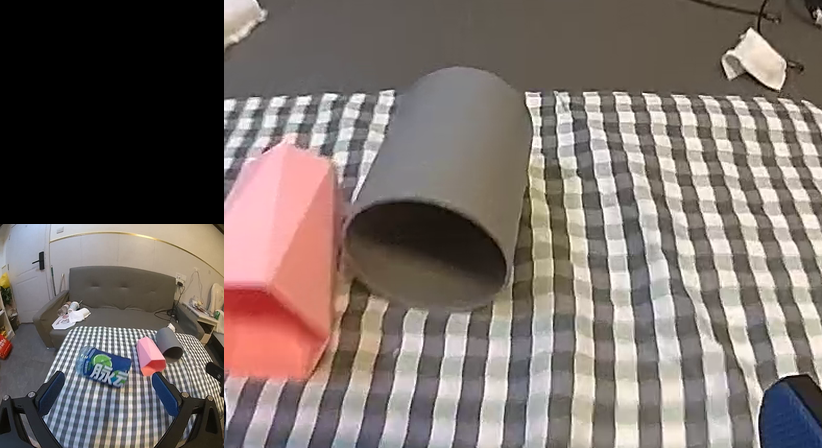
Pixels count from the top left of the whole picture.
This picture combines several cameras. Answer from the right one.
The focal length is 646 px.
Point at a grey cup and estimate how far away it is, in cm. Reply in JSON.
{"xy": [450, 192], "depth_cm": 24.2}
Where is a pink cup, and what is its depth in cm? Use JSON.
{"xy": [272, 265], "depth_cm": 22.8}
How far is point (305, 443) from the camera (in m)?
0.23
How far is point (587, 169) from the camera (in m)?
0.34
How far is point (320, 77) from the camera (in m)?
0.82
